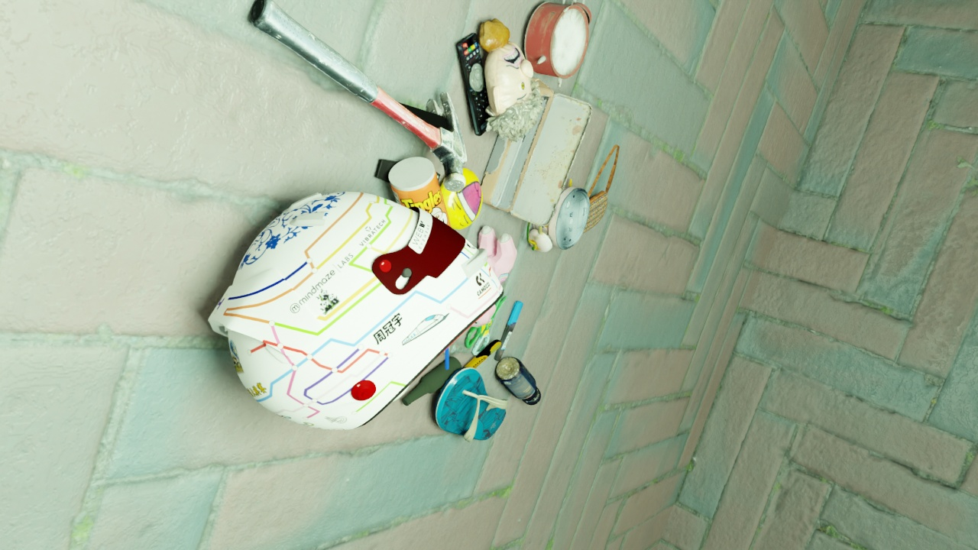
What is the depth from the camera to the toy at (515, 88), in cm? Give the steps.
Edges: (502, 22), (512, 141)
Real size across the line of sight ≈ 17.4 cm
Size in pixels = √((512 - 502)² + (141 - 22)²) = 119 px
Focal length ≈ 700 px
Depth = focal length · real size / size in pixels = 700 · 17.4 / 119 = 102.4 cm
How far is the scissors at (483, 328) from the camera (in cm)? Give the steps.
Edges: (506, 297), (463, 342)
Real size across the line of sight ≈ 11.2 cm
Size in pixels = √((506 - 463)² + (342 - 297)²) = 62 px
Depth = focal length · real size / size in pixels = 700 · 11.2 / 62 = 126.5 cm
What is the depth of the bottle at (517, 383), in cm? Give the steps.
Edges: (499, 360), (539, 401)
Real size across the line of sight ≈ 11.4 cm
Size in pixels = √((539 - 499)² + (401 - 360)²) = 57 px
Depth = focal length · real size / size in pixels = 700 · 11.4 / 57 = 140.0 cm
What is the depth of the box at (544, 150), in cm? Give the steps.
Edges: (561, 93), (510, 214)
Real size across the line of sight ≈ 21.3 cm
Size in pixels = √((561 - 510)² + (214 - 93)²) = 131 px
Depth = focal length · real size / size in pixels = 700 · 21.3 / 131 = 113.8 cm
